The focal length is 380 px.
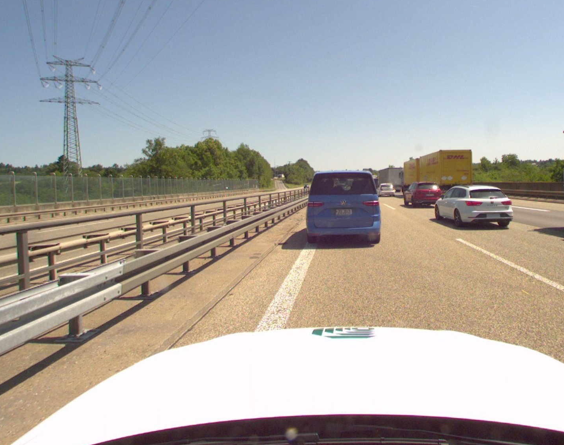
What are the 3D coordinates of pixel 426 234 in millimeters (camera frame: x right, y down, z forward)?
(4198, 360, 10640)

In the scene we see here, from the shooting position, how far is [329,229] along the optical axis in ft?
30.1

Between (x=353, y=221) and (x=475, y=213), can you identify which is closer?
(x=353, y=221)

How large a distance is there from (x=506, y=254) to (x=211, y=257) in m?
6.01

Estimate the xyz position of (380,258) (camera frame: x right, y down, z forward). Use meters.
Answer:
(2.04, 0.72, 7.72)

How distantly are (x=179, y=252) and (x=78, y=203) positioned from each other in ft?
119

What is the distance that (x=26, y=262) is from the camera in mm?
6947

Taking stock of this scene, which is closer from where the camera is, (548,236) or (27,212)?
(548,236)

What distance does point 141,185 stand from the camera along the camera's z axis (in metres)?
48.9

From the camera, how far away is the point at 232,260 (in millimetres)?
7604

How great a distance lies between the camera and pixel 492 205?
11484 mm

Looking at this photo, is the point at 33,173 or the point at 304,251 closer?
the point at 304,251

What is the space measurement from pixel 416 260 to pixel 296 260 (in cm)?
238

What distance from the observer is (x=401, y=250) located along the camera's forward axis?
8363mm

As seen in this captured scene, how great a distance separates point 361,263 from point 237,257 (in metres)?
2.44

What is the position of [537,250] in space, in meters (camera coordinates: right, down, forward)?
(5.59, 0.63, 7.76)

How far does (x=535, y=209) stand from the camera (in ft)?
62.3

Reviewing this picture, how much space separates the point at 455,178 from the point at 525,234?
19363mm

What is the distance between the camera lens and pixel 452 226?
497 inches

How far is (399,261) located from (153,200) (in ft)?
149

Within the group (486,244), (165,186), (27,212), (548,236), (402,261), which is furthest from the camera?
(165,186)

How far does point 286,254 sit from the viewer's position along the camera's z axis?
8.52 m

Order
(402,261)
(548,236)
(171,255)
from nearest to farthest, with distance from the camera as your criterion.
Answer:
(171,255), (402,261), (548,236)
